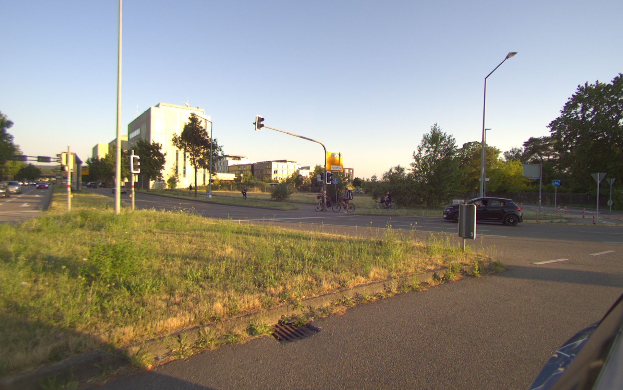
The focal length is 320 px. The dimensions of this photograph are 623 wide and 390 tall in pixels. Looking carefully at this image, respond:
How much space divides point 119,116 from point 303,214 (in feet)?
40.2

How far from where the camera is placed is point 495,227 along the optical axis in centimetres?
1506

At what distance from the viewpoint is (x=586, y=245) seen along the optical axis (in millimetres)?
9899

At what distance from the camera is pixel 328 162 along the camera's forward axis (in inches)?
999

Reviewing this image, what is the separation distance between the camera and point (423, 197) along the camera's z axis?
104ft

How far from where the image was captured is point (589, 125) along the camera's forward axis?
4918cm

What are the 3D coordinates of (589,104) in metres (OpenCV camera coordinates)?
(42.70, -12.70, 48.81)

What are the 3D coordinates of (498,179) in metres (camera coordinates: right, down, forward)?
(40.34, -2.39, 67.87)

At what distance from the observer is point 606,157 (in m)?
55.7

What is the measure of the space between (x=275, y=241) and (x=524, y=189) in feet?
251

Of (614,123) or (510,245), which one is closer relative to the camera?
(510,245)

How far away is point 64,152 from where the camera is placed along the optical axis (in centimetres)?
1678

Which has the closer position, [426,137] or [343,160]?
[343,160]

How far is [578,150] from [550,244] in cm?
5469

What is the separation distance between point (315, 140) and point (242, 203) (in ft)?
35.5

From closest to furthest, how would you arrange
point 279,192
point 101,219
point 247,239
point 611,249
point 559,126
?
point 247,239 < point 611,249 < point 101,219 < point 279,192 < point 559,126

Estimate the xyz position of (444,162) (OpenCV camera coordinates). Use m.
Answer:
(13.00, -2.58, 30.46)

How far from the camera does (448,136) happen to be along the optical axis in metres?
30.0

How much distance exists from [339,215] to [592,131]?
50688mm

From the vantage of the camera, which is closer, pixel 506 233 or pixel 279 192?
pixel 506 233

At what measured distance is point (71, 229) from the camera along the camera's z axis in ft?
30.2

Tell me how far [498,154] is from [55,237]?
282 feet

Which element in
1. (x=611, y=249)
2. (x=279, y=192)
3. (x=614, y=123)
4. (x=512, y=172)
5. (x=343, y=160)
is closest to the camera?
(x=611, y=249)
